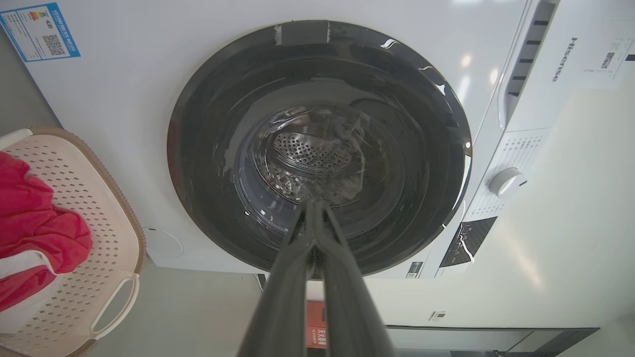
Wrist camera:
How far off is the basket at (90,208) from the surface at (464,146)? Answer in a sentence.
The vector from the surface at (464,146) to the basket at (90,208) has a length of 66.8 cm.

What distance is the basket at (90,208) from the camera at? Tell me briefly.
The scene depth at the basket at (90,208) is 43.8 cm.

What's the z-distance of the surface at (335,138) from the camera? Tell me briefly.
The surface at (335,138) sits 45.7 cm from the camera.

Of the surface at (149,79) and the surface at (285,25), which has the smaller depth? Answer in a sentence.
Of the surface at (149,79) and the surface at (285,25), the camera is closer to the surface at (285,25).

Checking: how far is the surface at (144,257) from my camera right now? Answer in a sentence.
The surface at (144,257) appears at a camera distance of 47.6 cm.

